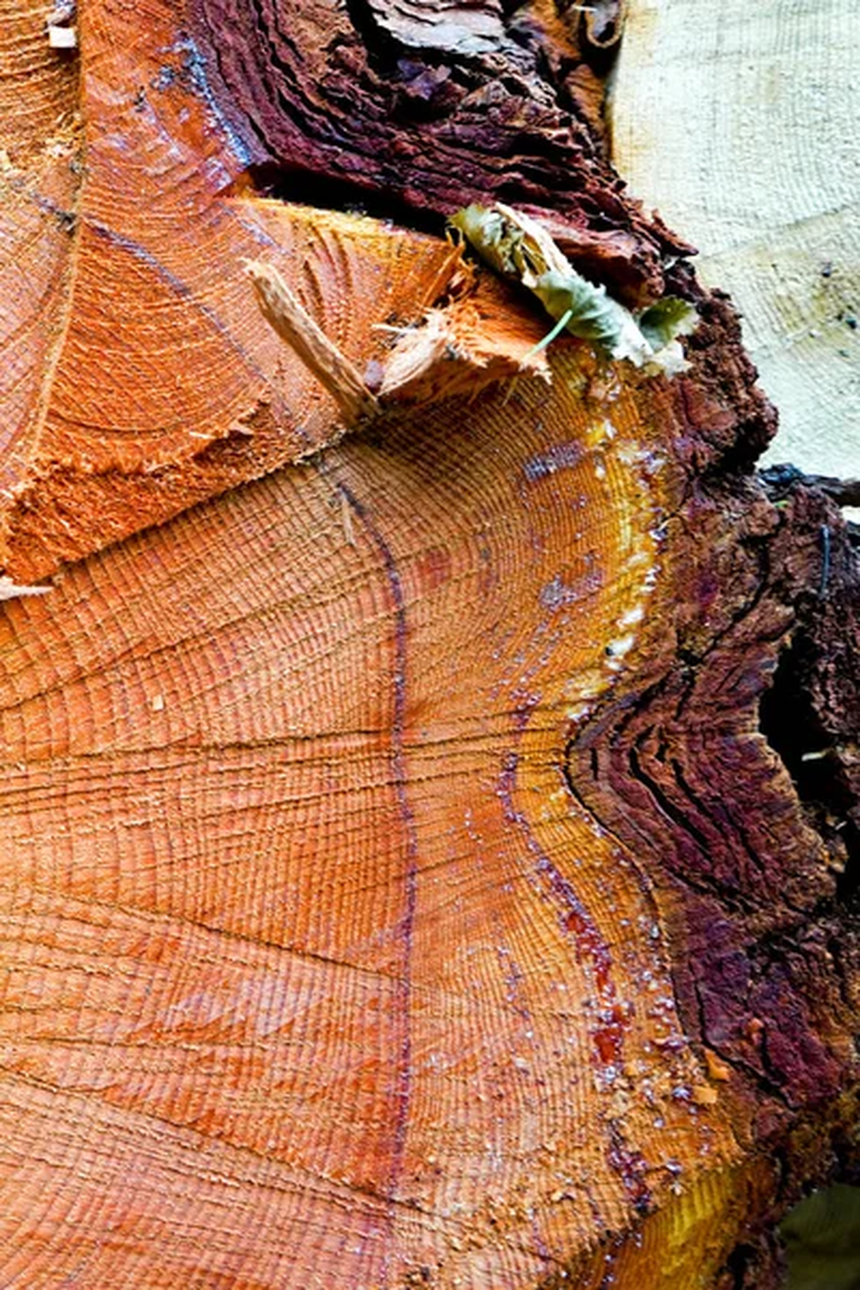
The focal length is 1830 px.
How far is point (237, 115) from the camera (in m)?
0.579
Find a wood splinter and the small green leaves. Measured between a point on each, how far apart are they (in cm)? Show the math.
Wood splinter: at (310, 345), depth ≈ 54.1 cm
Small green leaves: at (577, 291), depth ≈ 55.9 cm
Difference in the image plane ≈ 8.2 cm
Depth difference = 55.9 - 54.1 = 1.8 cm
Straight-line distance = √(difference in the image plane² + depth difference²) = √(8.2² + 1.8²) = 8.4 cm
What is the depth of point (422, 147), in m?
0.587
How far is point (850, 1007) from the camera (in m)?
0.574
